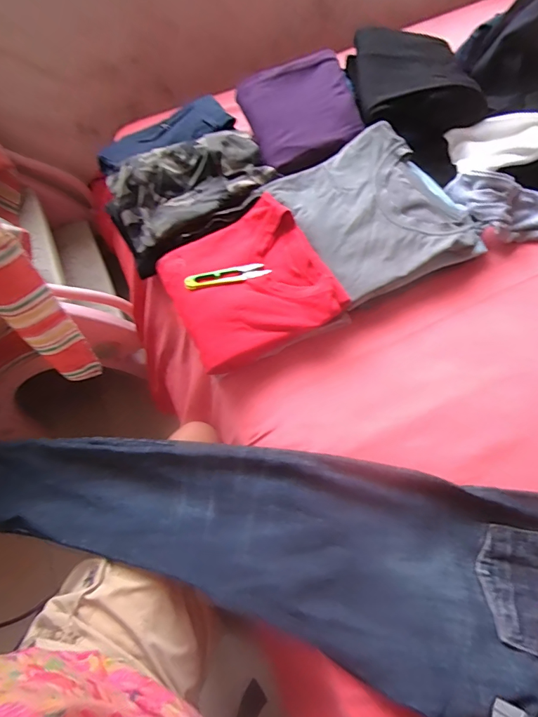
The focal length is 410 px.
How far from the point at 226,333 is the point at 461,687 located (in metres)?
0.46

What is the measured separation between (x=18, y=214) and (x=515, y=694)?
1.15 m

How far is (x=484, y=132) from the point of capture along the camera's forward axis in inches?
27.70

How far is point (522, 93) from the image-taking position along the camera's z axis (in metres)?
0.74

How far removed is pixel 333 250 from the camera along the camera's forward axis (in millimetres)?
605

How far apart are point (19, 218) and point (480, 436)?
988 millimetres

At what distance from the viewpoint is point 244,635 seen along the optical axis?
2.505ft

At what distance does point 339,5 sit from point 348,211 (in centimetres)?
70.5

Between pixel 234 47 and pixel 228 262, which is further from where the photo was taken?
pixel 234 47

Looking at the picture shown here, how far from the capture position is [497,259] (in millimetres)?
641

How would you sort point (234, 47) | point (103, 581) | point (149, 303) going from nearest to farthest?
point (103, 581)
point (149, 303)
point (234, 47)

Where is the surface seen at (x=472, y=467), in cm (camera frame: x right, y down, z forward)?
(25.2, 13.5, 50.6)

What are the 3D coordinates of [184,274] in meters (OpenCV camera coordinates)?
(-0.124, -0.123, 0.595)

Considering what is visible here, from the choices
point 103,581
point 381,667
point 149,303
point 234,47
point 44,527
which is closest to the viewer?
point 381,667

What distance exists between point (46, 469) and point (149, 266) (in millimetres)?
355

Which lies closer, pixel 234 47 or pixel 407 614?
pixel 407 614

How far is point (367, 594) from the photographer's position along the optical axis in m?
0.44

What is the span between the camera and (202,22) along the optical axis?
92.6cm

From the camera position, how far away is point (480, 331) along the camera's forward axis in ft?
1.94

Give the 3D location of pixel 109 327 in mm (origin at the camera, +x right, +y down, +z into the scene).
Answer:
(-344, -68, 882)

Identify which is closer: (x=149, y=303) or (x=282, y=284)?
(x=282, y=284)

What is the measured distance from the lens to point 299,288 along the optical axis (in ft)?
1.92

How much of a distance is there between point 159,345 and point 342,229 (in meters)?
0.42
